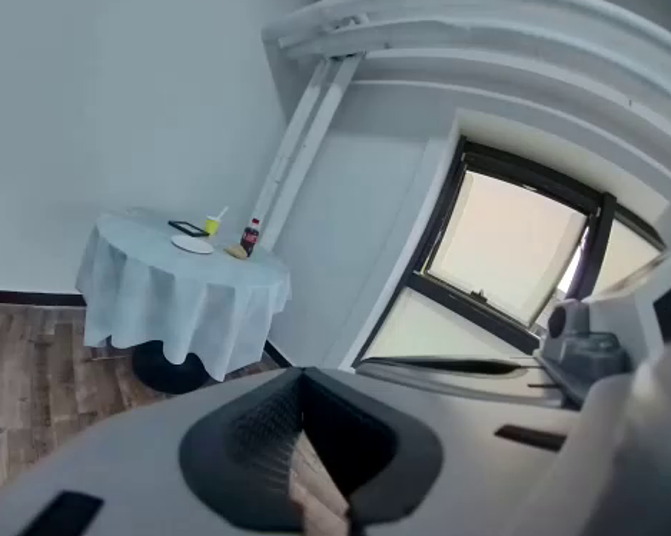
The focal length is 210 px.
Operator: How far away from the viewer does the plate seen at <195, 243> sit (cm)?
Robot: 66.9 cm
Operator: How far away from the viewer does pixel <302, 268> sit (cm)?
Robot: 126.9 cm
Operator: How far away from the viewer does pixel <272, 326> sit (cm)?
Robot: 135.0 cm
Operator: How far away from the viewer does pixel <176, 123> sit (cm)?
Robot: 84.3 cm
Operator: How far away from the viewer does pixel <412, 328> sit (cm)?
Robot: 133.0 cm
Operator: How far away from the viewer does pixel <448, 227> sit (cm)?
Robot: 135.6 cm
